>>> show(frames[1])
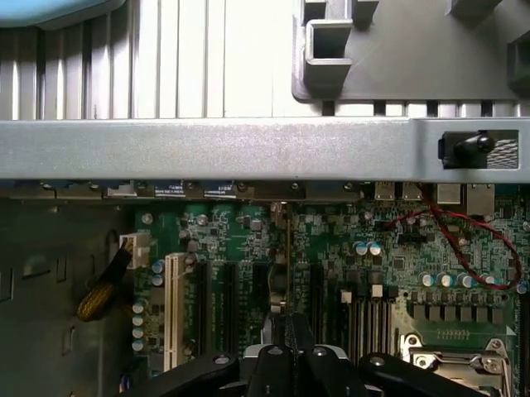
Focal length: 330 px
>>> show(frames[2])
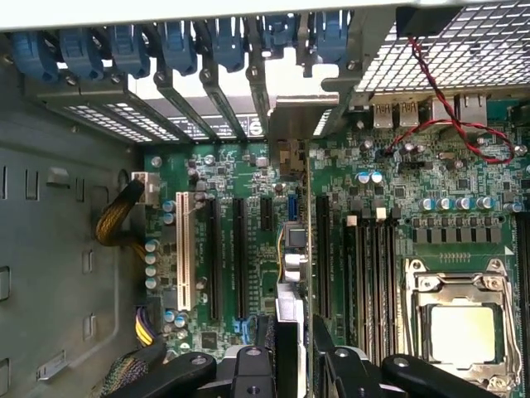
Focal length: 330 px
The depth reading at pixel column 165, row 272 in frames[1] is 23cm.
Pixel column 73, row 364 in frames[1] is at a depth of 19cm.
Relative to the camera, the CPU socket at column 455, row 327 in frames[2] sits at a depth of 23cm.
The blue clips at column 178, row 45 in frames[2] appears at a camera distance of 13cm.
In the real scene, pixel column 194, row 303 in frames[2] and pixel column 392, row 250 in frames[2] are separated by 15cm, point to point.
